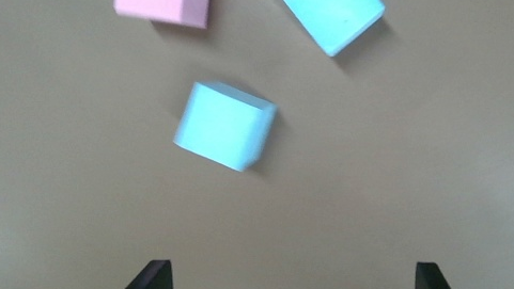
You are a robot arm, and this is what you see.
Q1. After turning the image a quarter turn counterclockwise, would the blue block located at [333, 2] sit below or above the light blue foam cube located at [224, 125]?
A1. Above.

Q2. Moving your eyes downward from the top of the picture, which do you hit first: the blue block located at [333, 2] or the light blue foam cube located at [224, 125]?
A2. The blue block.

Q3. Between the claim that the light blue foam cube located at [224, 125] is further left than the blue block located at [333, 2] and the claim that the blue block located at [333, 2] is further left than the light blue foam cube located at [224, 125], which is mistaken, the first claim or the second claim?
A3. The second claim.

